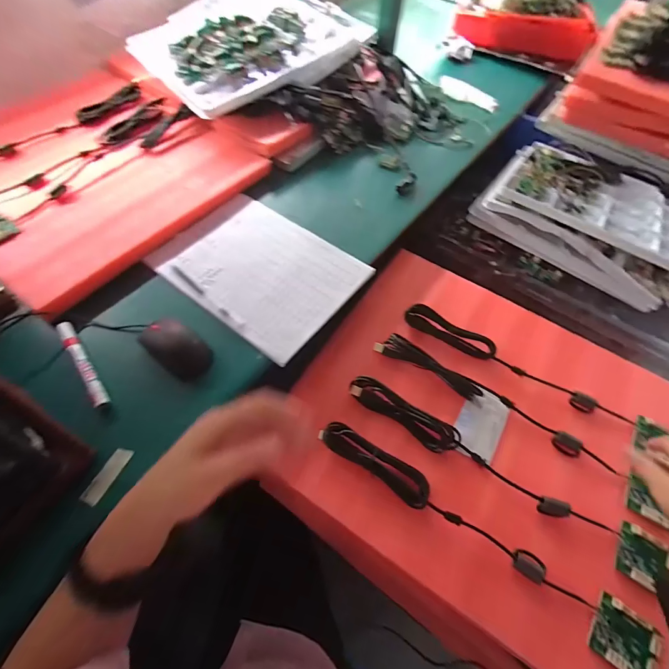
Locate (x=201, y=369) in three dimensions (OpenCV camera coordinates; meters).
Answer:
(-0.170, 0.044, 0.447)

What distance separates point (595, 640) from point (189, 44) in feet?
3.396

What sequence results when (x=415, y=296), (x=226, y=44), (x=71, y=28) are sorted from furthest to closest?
(x=71, y=28)
(x=226, y=44)
(x=415, y=296)

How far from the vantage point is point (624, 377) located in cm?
51.9

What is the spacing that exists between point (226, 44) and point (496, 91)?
0.645 metres

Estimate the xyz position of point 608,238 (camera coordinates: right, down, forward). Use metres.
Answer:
(0.463, -0.162, 0.596)

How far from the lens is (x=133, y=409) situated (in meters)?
0.422

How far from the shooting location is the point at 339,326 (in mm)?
558

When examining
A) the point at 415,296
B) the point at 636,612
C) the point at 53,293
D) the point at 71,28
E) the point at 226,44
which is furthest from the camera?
the point at 71,28

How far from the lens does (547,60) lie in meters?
0.886

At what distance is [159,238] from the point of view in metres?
0.538

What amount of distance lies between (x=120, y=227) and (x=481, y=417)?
23.70 inches

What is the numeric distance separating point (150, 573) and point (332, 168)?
66.5 cm

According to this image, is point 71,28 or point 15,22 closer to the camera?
point 15,22

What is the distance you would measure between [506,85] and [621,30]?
0.222m

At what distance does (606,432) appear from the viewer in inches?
18.92

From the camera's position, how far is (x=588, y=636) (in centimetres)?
36.2

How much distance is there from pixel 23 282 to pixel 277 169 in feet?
1.422

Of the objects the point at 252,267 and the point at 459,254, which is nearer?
the point at 252,267

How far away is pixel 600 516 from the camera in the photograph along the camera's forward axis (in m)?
0.422

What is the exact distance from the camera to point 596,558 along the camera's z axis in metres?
0.401

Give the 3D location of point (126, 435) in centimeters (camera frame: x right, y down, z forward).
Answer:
(-24.0, 11.7, 40.7)

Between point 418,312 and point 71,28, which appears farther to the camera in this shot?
point 71,28
